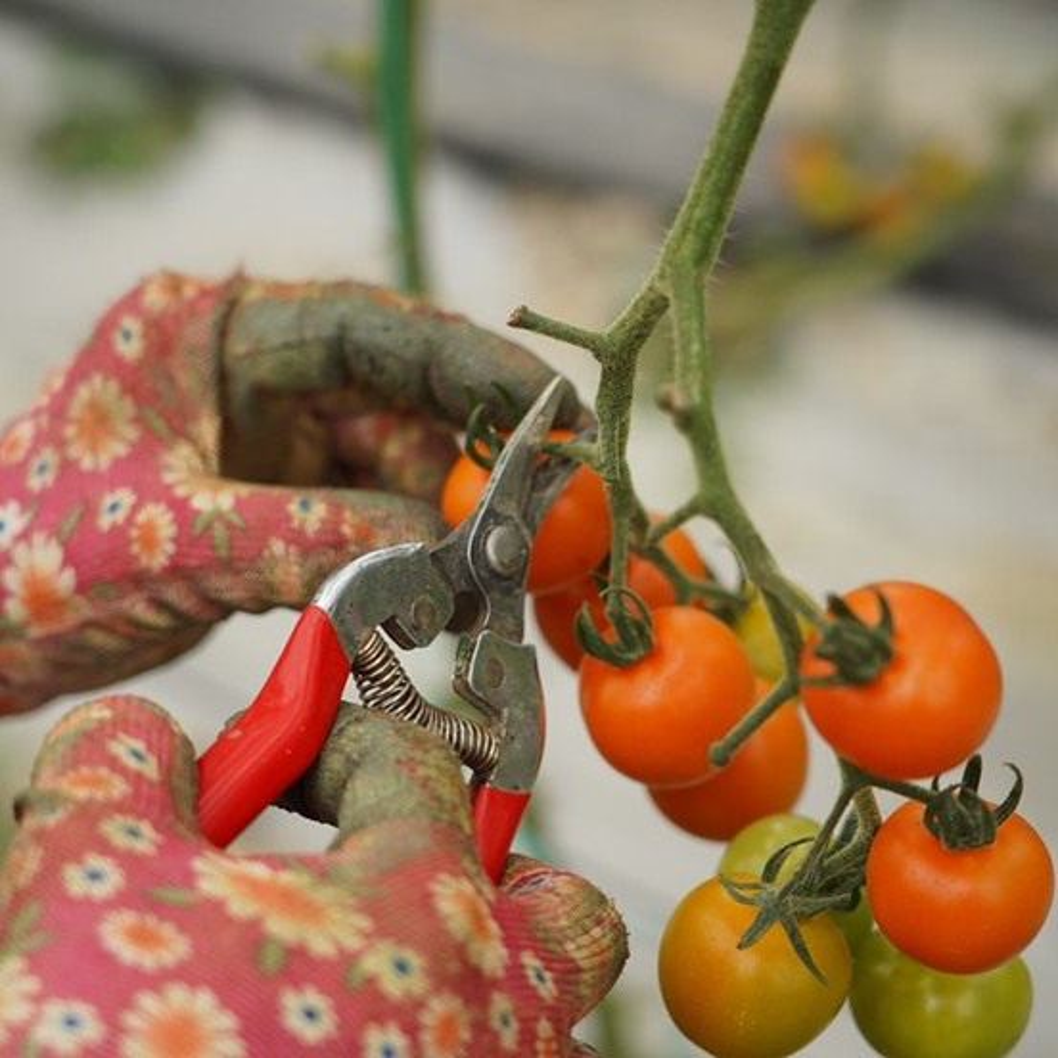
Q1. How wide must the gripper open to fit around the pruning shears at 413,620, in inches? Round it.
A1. Close to 2 in.

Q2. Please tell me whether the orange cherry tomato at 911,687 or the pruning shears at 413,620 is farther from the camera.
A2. the pruning shears

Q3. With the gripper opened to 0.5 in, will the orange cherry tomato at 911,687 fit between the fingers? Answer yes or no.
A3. No.

